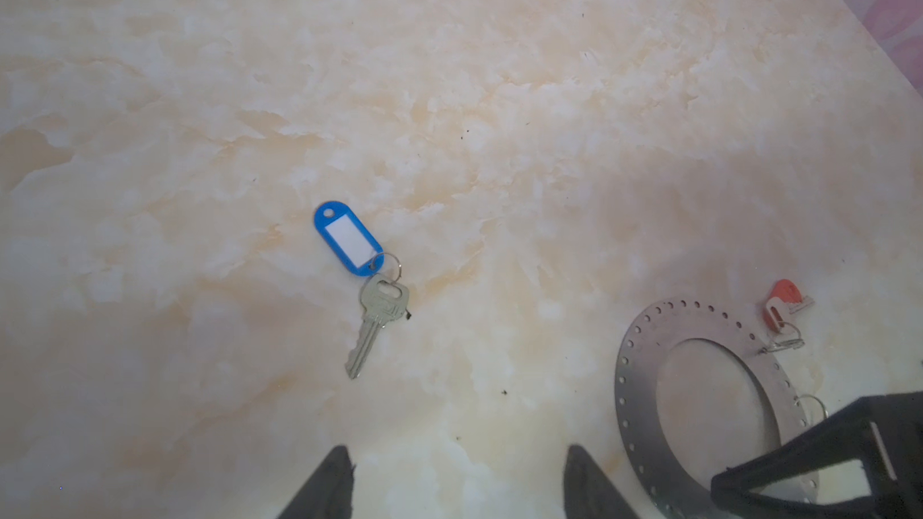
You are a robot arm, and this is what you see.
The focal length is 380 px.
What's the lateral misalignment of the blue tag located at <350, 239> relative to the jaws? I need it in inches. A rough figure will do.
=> Just about 2 in left.
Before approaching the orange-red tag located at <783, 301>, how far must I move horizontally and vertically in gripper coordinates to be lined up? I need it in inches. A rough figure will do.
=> Shift 10 in right and 3 in down.
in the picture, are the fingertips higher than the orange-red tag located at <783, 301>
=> No.
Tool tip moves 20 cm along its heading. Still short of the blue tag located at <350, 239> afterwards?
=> no
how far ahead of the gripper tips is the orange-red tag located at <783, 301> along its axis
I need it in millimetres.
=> 178 mm.
